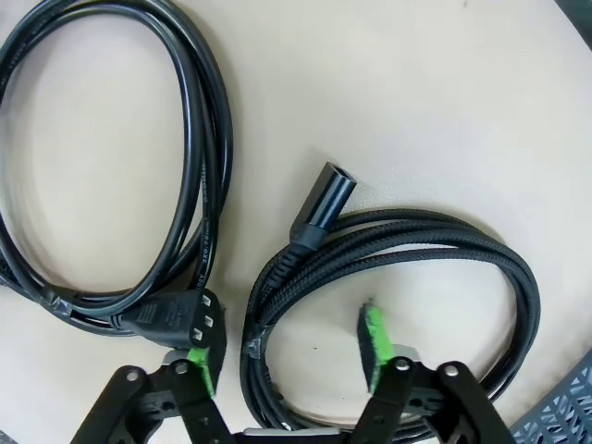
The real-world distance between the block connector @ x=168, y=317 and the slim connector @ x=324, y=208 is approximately 7.4 cm.
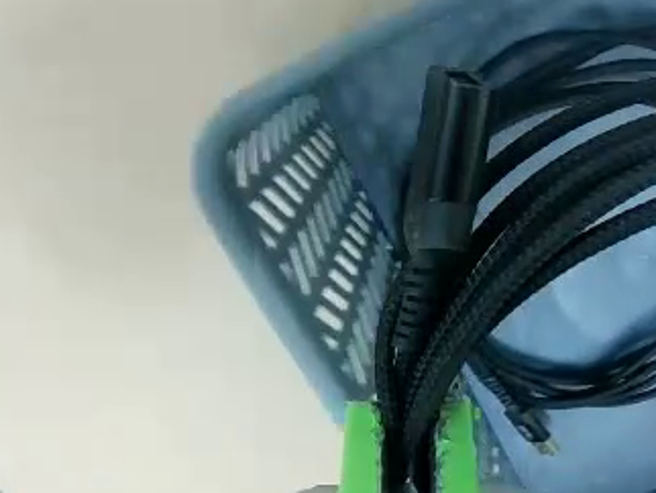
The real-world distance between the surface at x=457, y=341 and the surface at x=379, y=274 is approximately 14.3 cm.
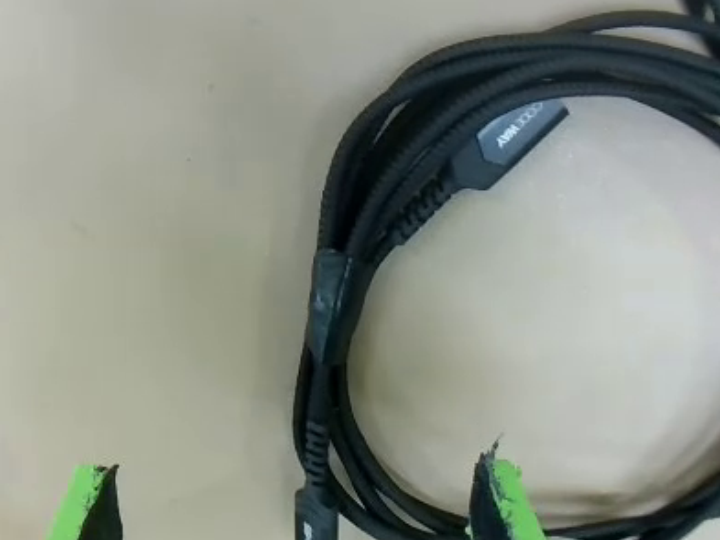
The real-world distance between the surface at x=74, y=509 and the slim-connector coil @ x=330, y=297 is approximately 8.2 cm.
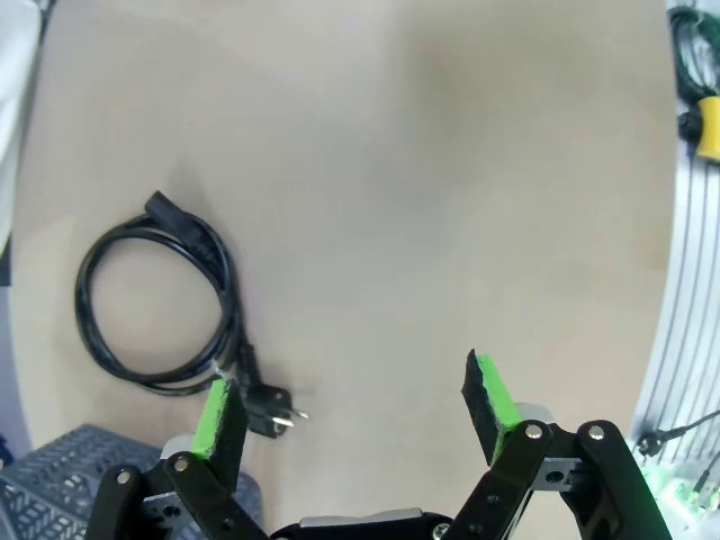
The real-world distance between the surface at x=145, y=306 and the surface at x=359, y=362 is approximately 17.6 cm.
